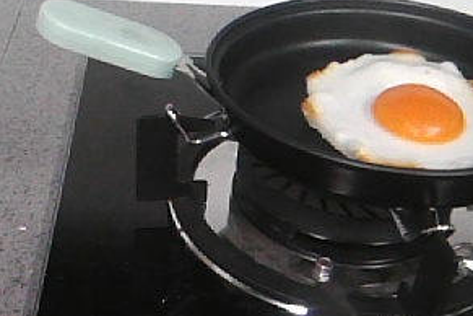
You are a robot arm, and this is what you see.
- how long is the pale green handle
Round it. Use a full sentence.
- Based on the photo, the length of the pale green handle is estimated at 0.07 m.
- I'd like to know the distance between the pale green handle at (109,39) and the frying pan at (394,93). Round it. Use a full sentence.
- The estimated distance from the frying pan to the pale green handle is 0.13 m.
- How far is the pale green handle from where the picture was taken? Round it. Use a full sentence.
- From the lens, the pale green handle is about 0.35 m away.
